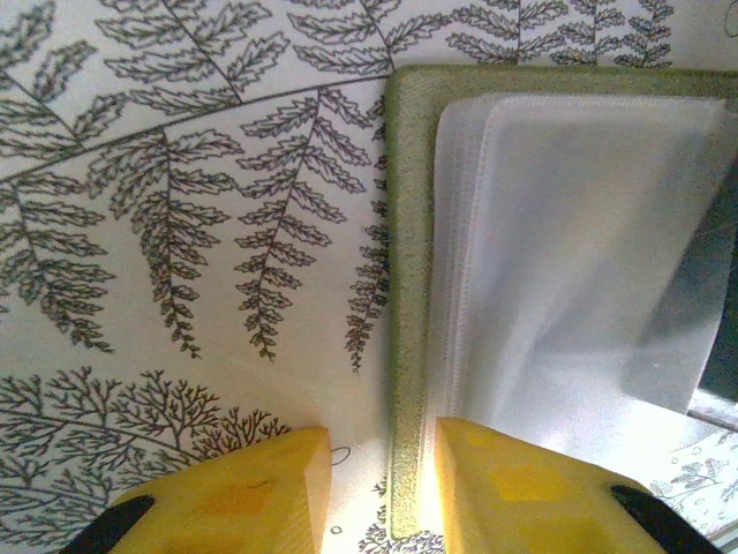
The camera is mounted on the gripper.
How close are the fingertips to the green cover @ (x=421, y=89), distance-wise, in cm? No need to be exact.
About 7 centimeters
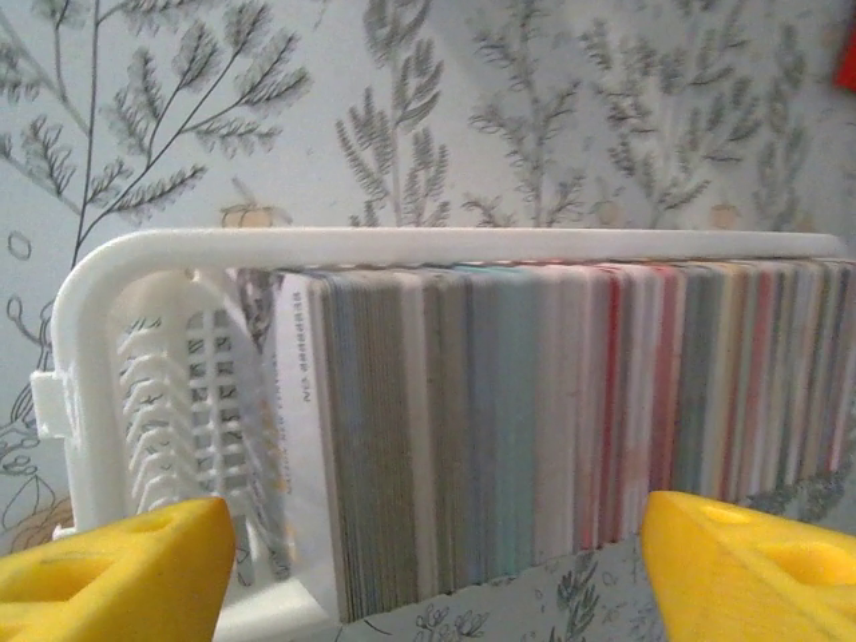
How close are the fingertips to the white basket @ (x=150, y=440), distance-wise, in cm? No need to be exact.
About 10 centimeters
